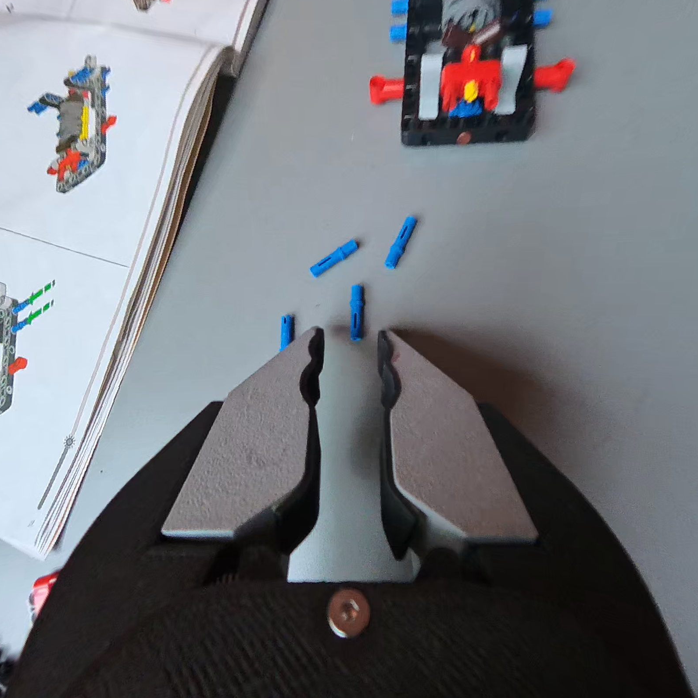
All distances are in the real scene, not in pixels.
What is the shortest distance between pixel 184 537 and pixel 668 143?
22.3cm

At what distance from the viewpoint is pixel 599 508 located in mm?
130

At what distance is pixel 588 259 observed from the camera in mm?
148

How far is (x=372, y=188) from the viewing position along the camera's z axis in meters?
0.170

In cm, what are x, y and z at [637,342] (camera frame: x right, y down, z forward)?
(11.4, -0.2, 13.9)

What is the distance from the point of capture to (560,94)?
0.164 m

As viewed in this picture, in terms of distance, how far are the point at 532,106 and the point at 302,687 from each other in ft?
0.655

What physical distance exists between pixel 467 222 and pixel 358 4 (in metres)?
0.134

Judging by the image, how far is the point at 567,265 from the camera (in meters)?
0.149

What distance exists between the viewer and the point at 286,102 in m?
0.188

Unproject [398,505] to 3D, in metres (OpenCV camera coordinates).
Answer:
(0.010, 0.031, 0.069)

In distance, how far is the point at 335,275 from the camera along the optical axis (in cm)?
16.5

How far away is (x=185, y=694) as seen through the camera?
0.134 ft

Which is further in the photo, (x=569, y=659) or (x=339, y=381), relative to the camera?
(x=339, y=381)

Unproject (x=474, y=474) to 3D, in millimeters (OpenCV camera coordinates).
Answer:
(27, 27, 73)

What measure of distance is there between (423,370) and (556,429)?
0.072m

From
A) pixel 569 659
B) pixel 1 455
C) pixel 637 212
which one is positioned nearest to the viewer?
pixel 569 659

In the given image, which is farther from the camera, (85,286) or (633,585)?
(85,286)

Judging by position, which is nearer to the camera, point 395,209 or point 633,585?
point 633,585

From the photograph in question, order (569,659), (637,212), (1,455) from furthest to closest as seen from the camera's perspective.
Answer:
(1,455) → (637,212) → (569,659)

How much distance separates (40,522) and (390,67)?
0.899 ft

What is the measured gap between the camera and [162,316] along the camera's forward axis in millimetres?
176

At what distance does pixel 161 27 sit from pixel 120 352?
180 millimetres
